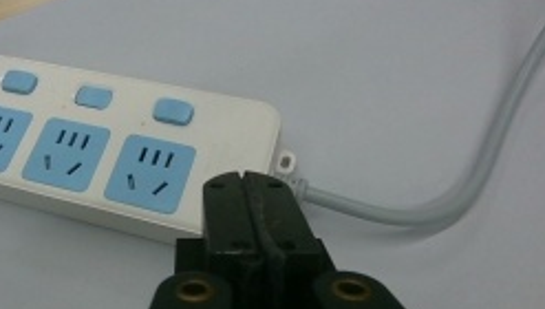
Prompt: Please tell me the depth of the spot at (431, 122) as seen from the camera.
Response: about 26.2 cm

Prompt: does the camera sit more than 50 cm from the strip at (100, 146)
Response: no

Prompt: Find the depth of the spot at (347, 217).
Response: about 23.2 cm

Prompt: I'm wondering how far the spot at (506, 111) is from the strip at (100, 146).
Response: about 20.3 cm

Prompt: Compute the depth of the spot at (31, 283) in camera coordinates.
Response: about 20.9 cm

Prompt: is the spot at (468, 78) behind the spot at (142, 91) depth-wise
Response: yes

